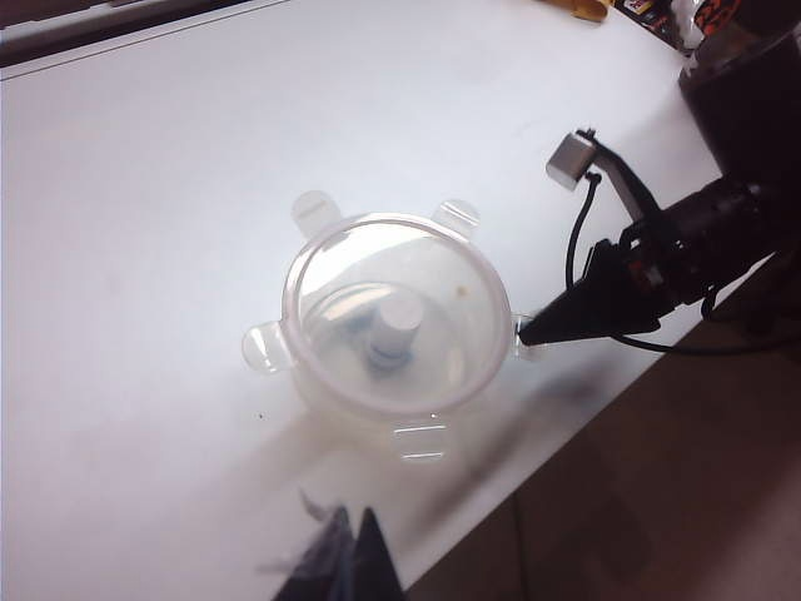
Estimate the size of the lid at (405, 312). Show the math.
Real size ≈ 15.7 cm
Edge pixels: (284, 330), (506, 297)
Apparent size = √((506 − 284)² + (330 − 297)²) = 224 px
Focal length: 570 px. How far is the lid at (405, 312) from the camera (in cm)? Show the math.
Depth = focal length × real size / apparent size = 570 × 15.7 / 224 = 40.0 cm
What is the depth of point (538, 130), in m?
0.622
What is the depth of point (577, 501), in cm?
120.1
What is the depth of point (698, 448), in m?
1.323
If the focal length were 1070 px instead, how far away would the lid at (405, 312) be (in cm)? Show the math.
Depth = focal length × real size / apparent size = 1070 × 15.7 / 224 = 75.0 cm
